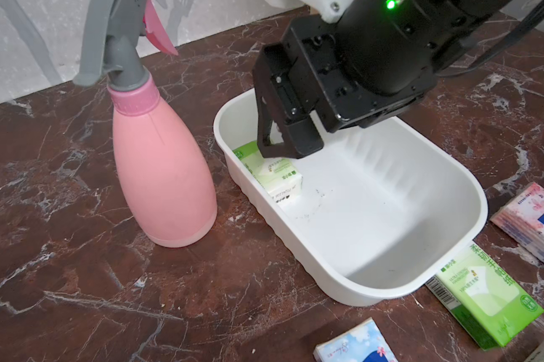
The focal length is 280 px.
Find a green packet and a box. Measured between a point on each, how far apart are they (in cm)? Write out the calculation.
Green packet: pixel (489, 303), depth: about 22.8 cm
Box: pixel (357, 361), depth: about 20.9 cm
Offset in the image plane: about 11.9 cm
Depth offset = 22.8 - 20.9 = 1.9 cm
Straight-line distance = sqrt(offset in the image plane^2 + depth offset^2) = sqrt(11.9^2 + 1.9^2) = 12.1 cm
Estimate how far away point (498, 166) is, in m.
0.339
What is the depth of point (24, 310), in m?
0.263
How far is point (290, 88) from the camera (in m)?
0.181
